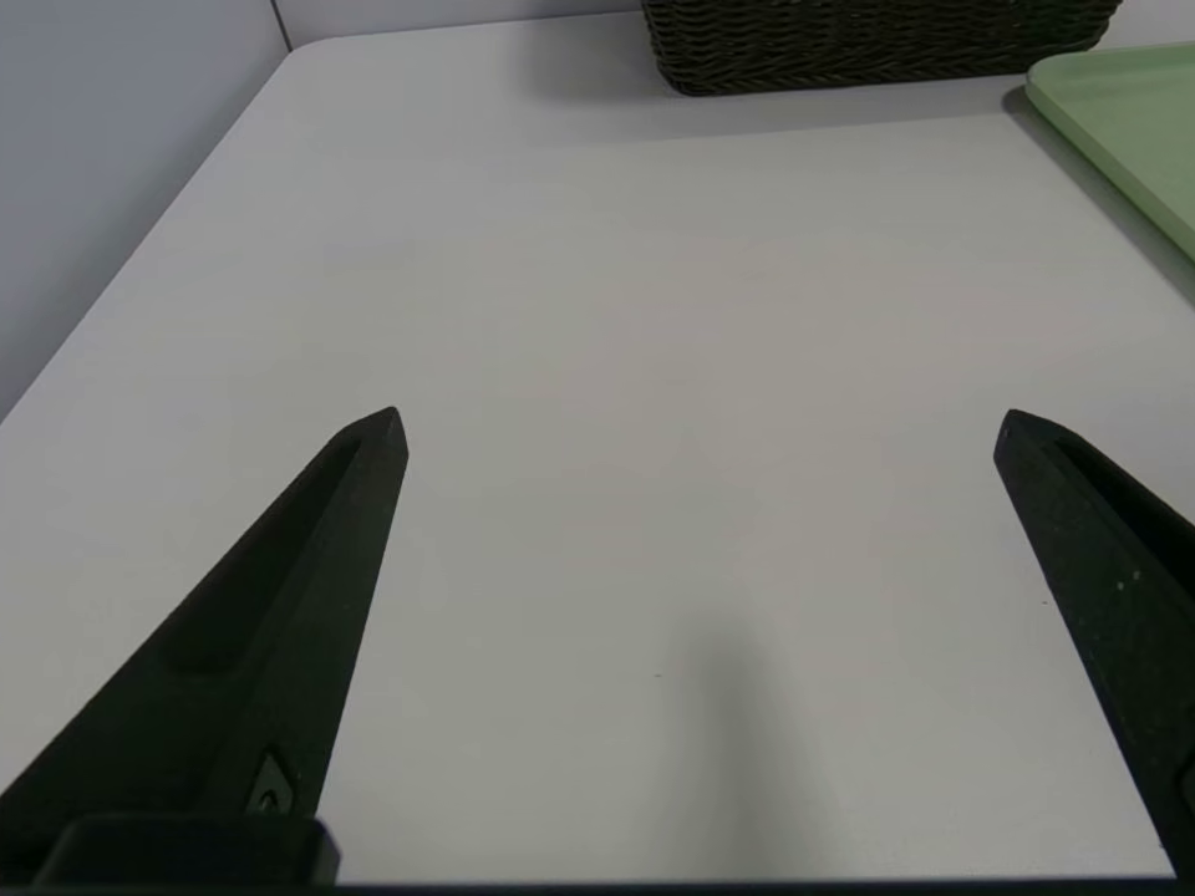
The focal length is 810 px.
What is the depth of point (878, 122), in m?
0.402
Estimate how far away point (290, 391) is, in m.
0.287
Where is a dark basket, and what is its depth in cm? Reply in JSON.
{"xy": [732, 45], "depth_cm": 41.4}
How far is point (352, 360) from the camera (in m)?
0.298
